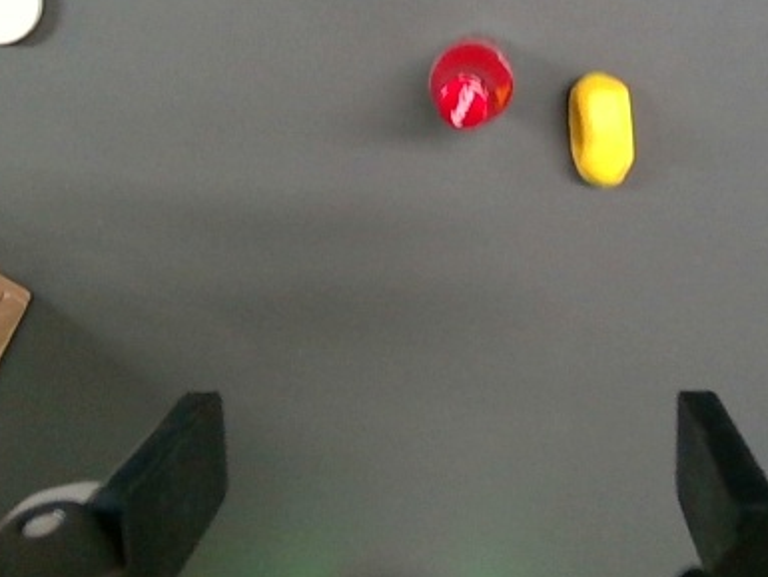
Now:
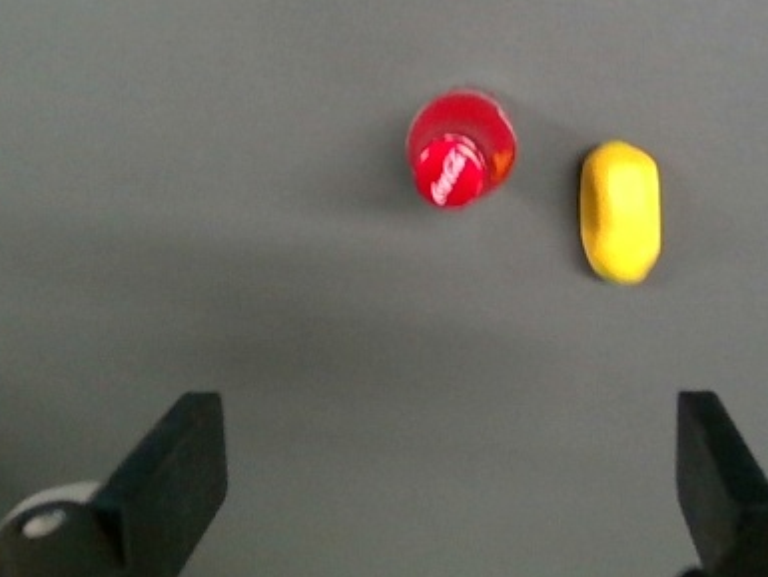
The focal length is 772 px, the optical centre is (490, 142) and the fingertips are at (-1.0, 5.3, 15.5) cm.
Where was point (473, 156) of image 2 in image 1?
[480, 90]
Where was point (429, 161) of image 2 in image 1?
[447, 95]
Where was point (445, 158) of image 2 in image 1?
[459, 92]
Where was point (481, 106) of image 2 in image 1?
[484, 52]
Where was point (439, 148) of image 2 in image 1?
[454, 85]
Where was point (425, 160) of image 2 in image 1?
[445, 95]
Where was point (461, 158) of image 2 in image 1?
[471, 92]
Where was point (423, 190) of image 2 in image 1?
[445, 116]
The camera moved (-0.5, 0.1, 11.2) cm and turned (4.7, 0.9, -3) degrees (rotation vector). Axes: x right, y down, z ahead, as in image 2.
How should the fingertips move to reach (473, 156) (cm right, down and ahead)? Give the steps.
Match in image 1: (480, 90)
Lens distortion: small
With the camera's turn undone = (480, 90) rotated by (-4.7, -0.9, 3) degrees = (469, 153)
Shift in x = 469 - 473 = -4 px, too small to triangulate
Estimated depth: about 29.3 cm
Right of the camera = (x - centre x) * depth / focal length = (473 - 490) * 29.3 / 772 = -0.6 cm
Down from the camera = (y - centre y) * depth / focal length = (156 - 142) * 29.3 / 772 = 0.5 cm
From the fingertips = (right, down, depth) - fingertips = (-0.6, 0.5, 29.3) - (-1.0, 5.3, 15.5) = (0.4, -4.8, 13.8) cm
Would the fingertips close on that exact spot? no
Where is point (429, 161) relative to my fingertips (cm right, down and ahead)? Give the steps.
Match in image 1: (447, 95)
Lens distortion: small
With the camera's turn undone = (447, 95) rotated by (-4.7, -0.9, 3) degrees = (436, 156)
Shift in x = 436 - 429 = 7 px, too small to triangulate
Estimated depth: about 28.9 cm
Right of the camera = (x - centre x) * depth / focal length = (429 - 490) * 28.9 / 772 = -2.3 cm
Down from the camera = (y - centre y) * depth / focal length = (161 - 142) * 28.9 / 772 = 0.7 cm
From the fingertips = (right, down, depth) - fingertips = (-2.3, 0.7, 28.9) - (-1.0, 5.3, 15.5) = (-1.3, -4.6, 13.4) cm
Would the fingertips close on that exact spot? no
